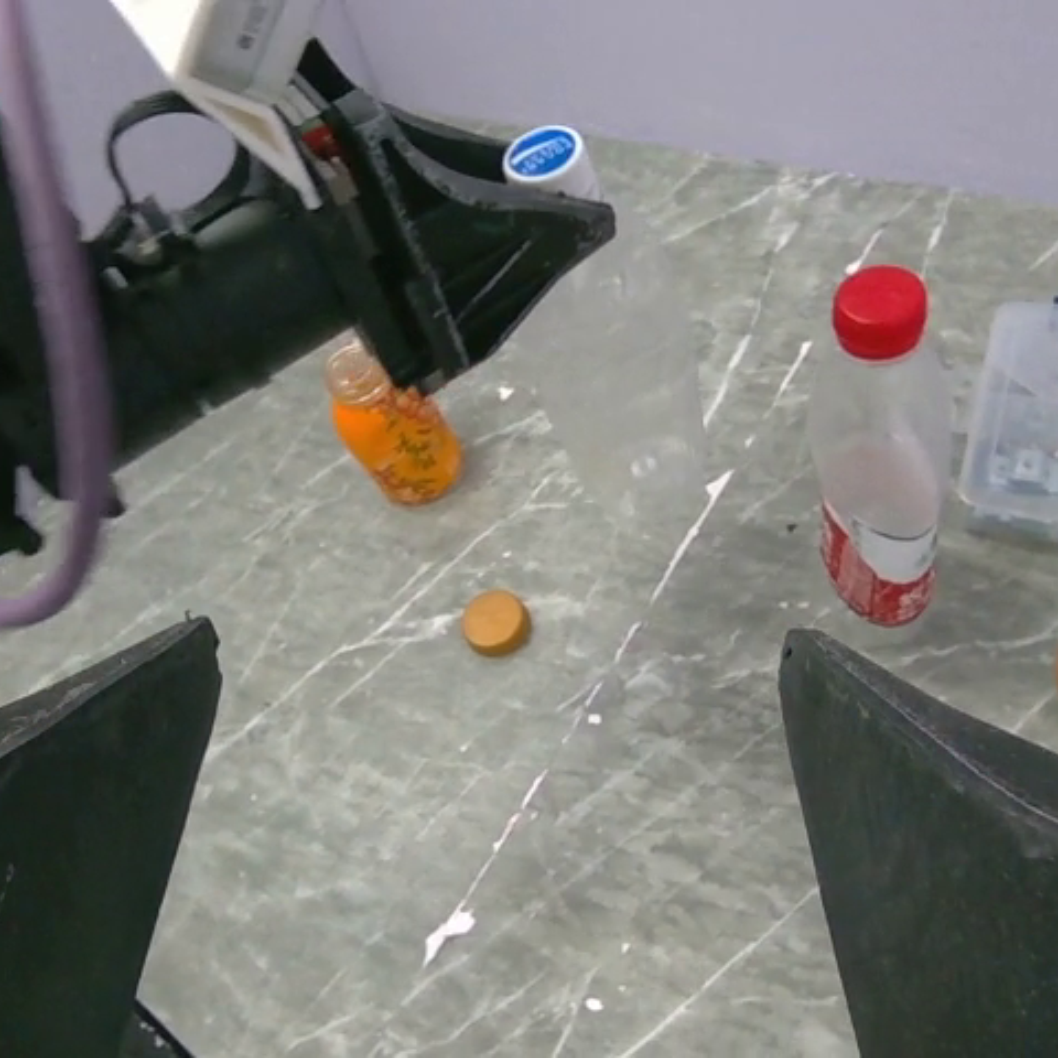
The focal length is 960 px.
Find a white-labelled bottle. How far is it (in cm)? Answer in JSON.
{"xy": [880, 417], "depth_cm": 36.2}
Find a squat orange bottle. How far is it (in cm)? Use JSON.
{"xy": [400, 439], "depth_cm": 60.0}
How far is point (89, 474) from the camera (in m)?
0.253
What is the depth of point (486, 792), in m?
0.523
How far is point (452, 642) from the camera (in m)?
0.582
